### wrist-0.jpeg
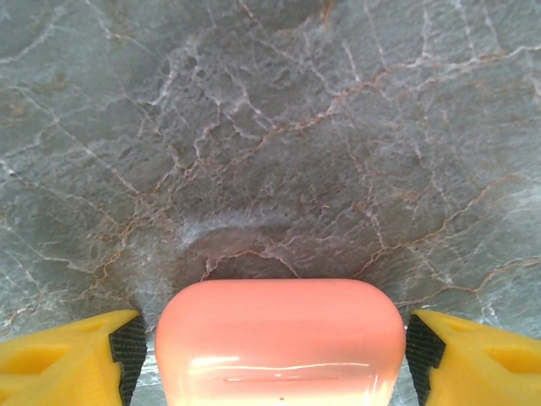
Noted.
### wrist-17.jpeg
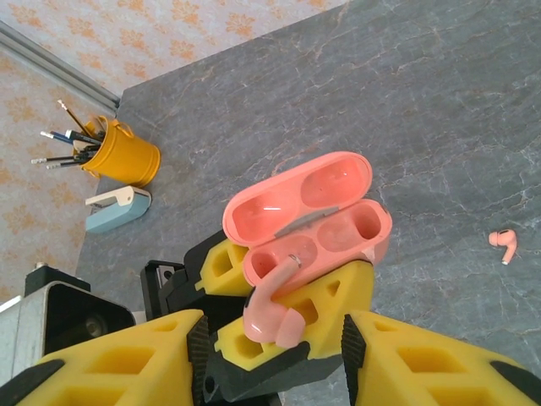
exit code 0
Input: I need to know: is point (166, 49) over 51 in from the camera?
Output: Nope
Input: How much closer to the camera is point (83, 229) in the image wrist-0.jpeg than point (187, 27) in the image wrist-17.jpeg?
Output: 20.5 in
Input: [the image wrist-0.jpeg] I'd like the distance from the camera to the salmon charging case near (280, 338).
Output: Roughly 2.8 in
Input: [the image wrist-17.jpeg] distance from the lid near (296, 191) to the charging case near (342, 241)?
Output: Roughly 1.1 in
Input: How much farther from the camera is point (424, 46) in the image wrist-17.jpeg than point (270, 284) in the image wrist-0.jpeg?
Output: 13.7 in
